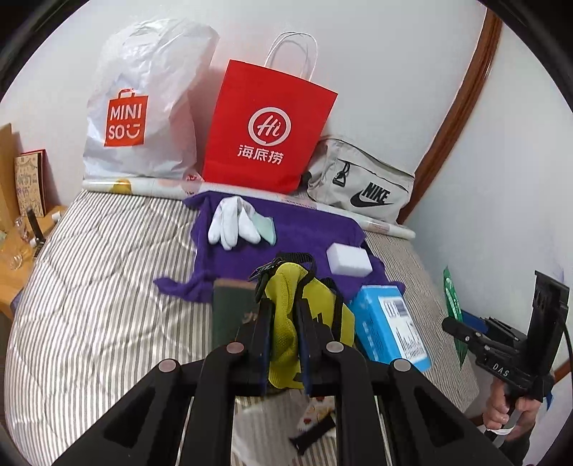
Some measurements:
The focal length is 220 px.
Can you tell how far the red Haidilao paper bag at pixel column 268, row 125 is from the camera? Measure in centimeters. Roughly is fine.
39 centimeters
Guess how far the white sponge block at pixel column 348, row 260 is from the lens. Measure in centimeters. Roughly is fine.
38 centimeters
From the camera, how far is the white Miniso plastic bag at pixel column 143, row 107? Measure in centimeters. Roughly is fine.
25 centimeters
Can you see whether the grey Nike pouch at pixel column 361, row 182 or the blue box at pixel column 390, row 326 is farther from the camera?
the grey Nike pouch
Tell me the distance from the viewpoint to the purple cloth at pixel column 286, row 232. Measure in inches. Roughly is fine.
17 inches
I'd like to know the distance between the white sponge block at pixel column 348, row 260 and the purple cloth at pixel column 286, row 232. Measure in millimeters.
129 millimeters
